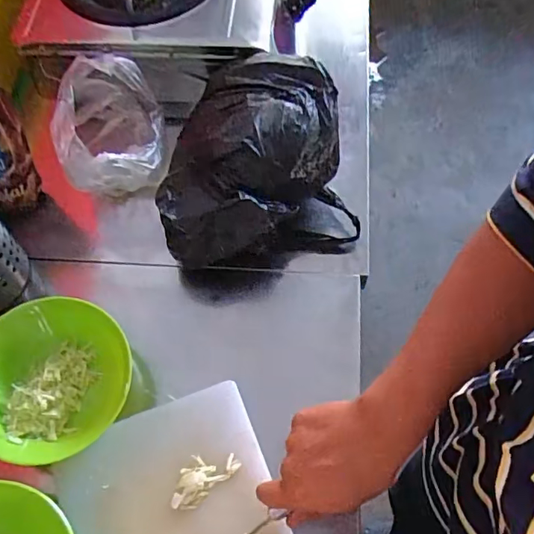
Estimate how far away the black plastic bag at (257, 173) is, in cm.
58.5
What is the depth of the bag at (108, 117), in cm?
59.9
